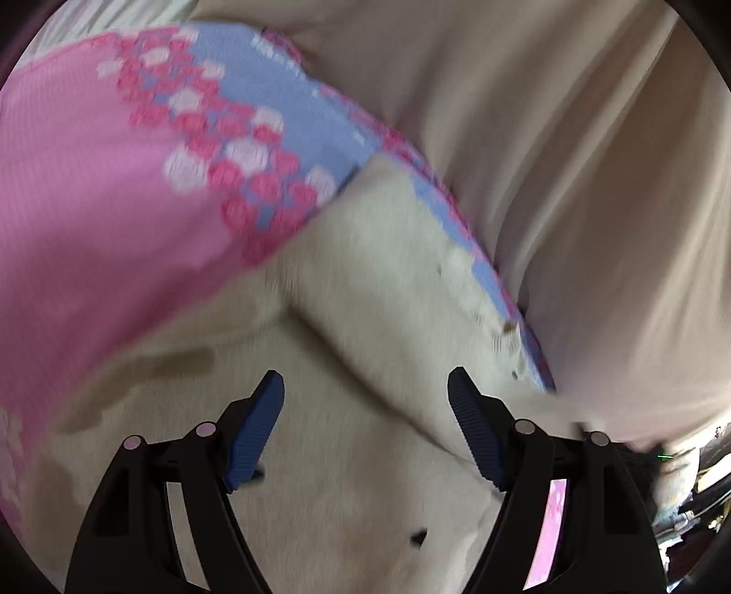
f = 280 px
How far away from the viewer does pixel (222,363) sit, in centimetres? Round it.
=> 13 centimetres
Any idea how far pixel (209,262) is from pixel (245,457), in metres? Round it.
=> 0.12 metres
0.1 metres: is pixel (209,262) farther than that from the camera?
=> yes
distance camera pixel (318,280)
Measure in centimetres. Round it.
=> 16 centimetres
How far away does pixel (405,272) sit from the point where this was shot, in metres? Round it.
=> 0.21 metres
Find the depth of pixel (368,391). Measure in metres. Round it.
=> 0.18 metres
